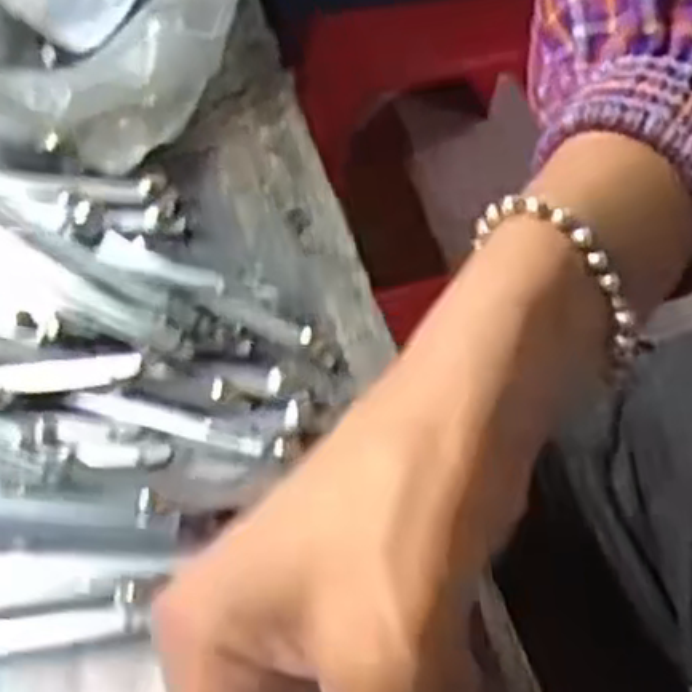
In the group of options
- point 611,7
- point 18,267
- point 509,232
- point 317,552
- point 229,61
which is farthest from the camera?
point 229,61

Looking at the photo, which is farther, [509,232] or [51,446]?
[51,446]

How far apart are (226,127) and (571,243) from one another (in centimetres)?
17.4

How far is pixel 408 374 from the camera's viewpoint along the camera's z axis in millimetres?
252

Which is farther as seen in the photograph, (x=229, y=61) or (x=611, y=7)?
(x=229, y=61)

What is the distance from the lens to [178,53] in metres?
0.390

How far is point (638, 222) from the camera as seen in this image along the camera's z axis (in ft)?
0.953

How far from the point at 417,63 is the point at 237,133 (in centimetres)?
33.4

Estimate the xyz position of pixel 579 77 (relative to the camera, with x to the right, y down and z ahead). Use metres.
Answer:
(0.065, -0.075, 0.319)

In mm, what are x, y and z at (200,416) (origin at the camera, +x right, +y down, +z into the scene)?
(-44, 21, 345)

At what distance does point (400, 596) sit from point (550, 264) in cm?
8.8

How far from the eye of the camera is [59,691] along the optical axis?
312 mm

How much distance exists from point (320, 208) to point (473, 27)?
34.9 centimetres

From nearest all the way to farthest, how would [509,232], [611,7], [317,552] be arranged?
1. [317,552]
2. [509,232]
3. [611,7]

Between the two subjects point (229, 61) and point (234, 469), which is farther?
point (229, 61)

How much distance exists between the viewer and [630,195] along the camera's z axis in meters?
0.287

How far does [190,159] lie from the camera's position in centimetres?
39.4

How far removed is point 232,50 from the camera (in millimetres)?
406

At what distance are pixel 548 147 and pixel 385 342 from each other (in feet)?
0.309

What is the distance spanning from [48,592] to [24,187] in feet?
0.463

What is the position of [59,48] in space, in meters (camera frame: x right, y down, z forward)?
(-0.106, -0.110, 0.412)

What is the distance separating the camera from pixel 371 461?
0.236 metres

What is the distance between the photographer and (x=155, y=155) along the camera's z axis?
0.387 meters
